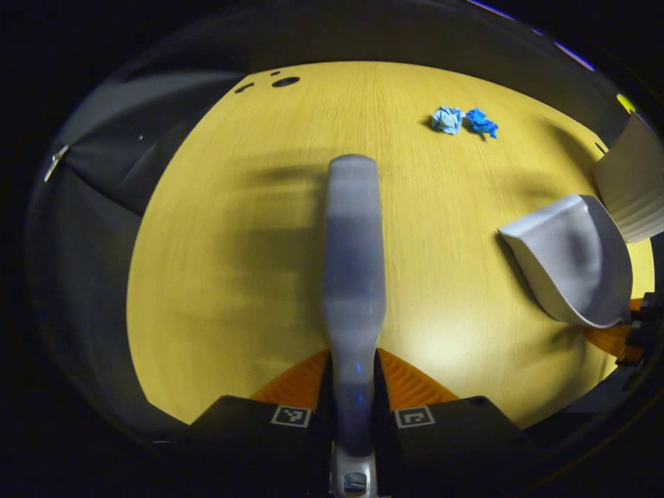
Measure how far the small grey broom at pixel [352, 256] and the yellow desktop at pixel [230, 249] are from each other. 11.8 cm
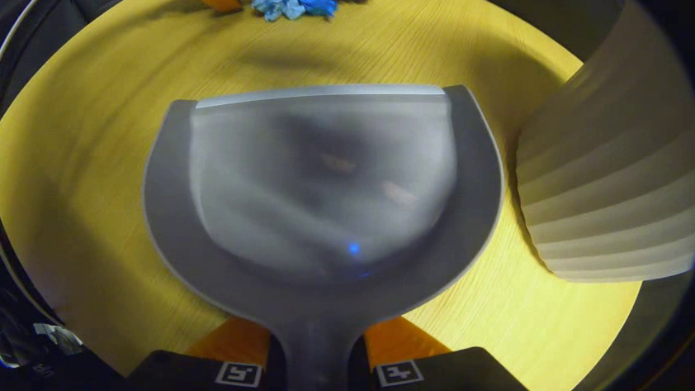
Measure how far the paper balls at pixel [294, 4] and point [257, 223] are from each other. 24.4 cm
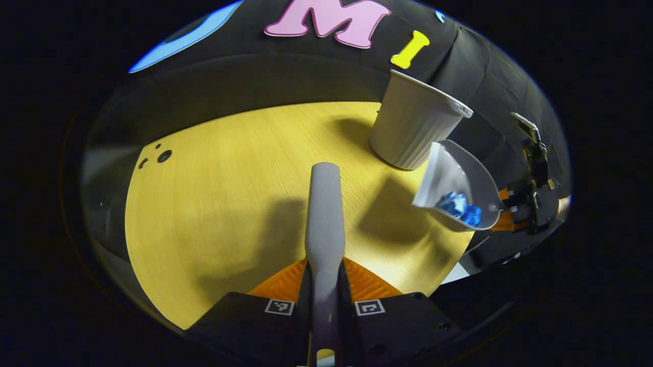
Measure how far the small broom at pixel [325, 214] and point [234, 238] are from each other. 15.4 cm
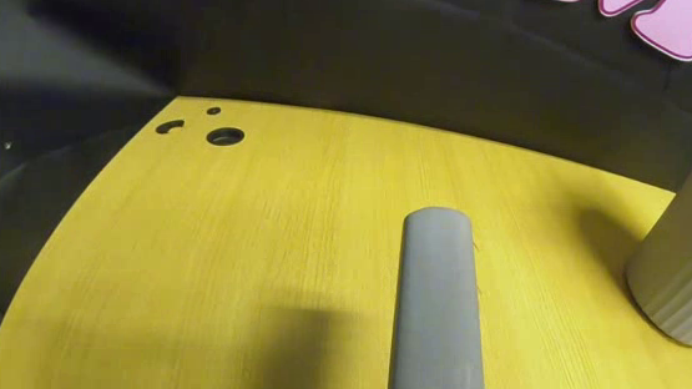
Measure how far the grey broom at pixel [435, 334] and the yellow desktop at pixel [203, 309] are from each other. 24.3 cm
